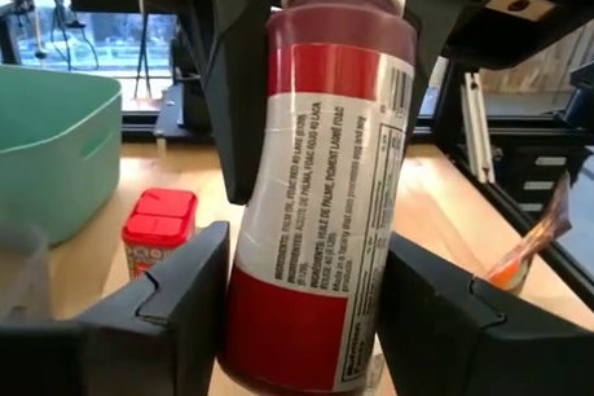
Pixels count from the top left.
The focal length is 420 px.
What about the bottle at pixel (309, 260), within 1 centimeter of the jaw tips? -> no
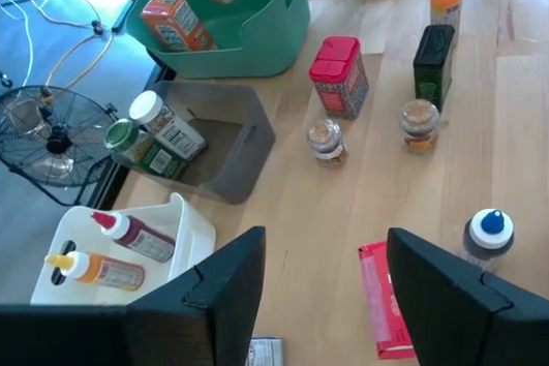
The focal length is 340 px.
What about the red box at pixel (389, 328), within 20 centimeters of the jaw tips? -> yes
